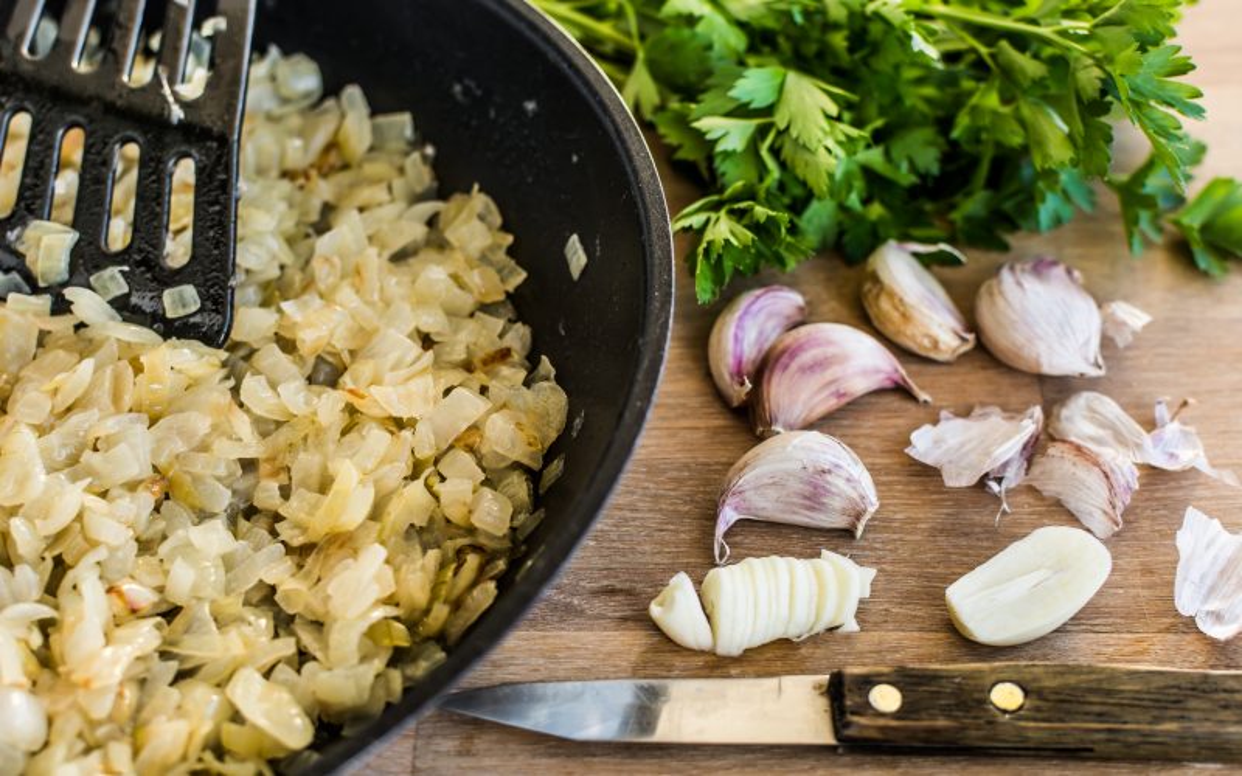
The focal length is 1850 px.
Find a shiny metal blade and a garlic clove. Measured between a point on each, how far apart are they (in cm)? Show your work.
Shiny metal blade: at (662, 710), depth ≈ 31.6 cm
Garlic clove: at (822, 376), depth ≈ 36.6 cm
Difference in the image plane ≈ 6.6 cm
Depth difference = 36.6 - 31.6 = 5.0 cm
Distance = √(difference in the image plane² + depth difference²) = √(6.6² + 5.0²) = 8.3 cm
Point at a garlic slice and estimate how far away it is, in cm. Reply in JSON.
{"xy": [1030, 587], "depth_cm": 33.6}
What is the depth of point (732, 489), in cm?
34.8
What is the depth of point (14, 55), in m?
0.356
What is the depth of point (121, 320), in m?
0.350
